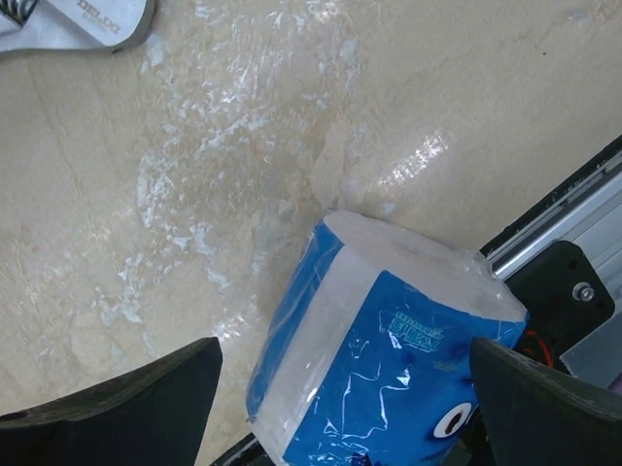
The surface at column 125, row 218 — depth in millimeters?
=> 243 millimetres
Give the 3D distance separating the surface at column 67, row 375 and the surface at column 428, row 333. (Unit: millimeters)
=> 231 millimetres
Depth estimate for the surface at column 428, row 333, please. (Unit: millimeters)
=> 148 millimetres
